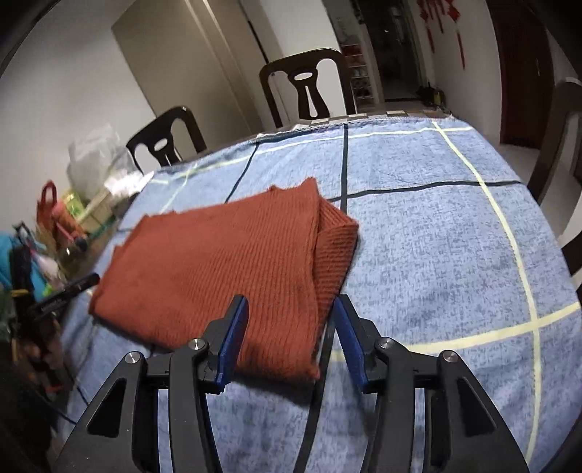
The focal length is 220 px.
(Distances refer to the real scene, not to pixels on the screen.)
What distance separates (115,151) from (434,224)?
1048mm

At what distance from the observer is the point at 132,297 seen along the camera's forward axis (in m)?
0.203

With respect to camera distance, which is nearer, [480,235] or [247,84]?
[480,235]

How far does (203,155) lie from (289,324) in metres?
0.496

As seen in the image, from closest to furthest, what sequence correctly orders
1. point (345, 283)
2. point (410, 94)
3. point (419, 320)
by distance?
point (419, 320) < point (345, 283) < point (410, 94)

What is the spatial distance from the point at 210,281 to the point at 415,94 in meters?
3.624

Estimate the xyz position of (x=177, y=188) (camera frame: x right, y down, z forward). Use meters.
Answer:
(-0.231, -0.116, 0.415)

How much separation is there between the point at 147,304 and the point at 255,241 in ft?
0.424

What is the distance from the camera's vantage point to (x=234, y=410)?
121mm

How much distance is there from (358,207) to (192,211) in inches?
9.15

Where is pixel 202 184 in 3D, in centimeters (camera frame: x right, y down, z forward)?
(-15.6, -10.8, 37.6)

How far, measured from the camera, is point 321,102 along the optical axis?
862 millimetres

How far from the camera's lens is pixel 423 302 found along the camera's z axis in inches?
5.03

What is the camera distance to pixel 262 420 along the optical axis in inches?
4.42

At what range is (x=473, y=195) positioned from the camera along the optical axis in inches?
6.48

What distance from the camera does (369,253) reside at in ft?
0.563

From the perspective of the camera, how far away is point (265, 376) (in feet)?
0.410

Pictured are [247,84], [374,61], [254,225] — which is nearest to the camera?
[254,225]

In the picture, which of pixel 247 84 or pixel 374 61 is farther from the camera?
pixel 374 61

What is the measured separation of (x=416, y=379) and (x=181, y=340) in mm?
161

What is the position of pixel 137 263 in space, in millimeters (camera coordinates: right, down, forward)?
(-203, 26, 250)

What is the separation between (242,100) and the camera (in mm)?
901

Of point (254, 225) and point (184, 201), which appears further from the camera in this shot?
point (184, 201)
